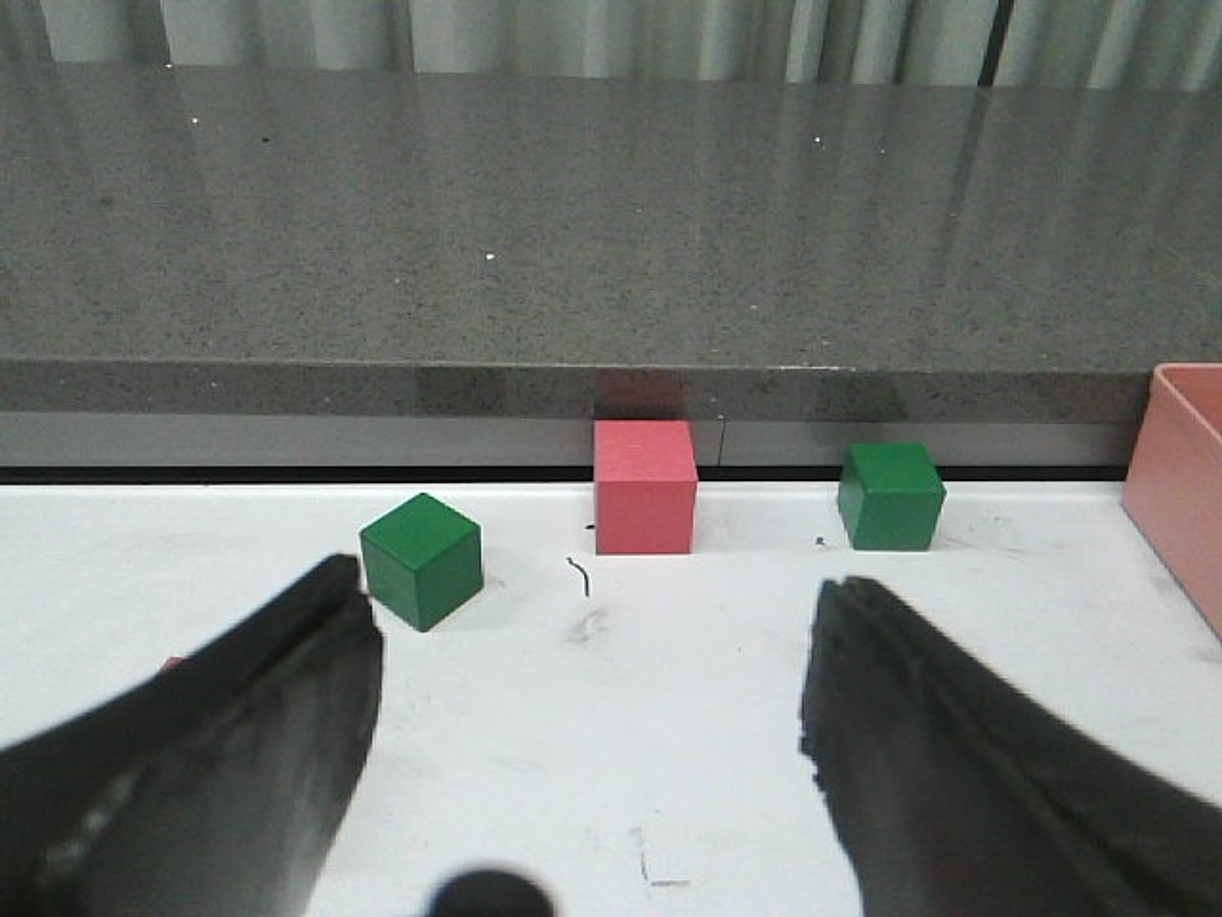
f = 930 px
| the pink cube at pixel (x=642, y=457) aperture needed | 6 centimetres |
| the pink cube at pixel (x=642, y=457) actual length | 8 centimetres |
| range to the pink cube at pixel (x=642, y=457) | 56 centimetres |
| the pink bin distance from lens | 57 centimetres |
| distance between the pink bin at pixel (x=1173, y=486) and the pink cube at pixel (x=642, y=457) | 32 centimetres |
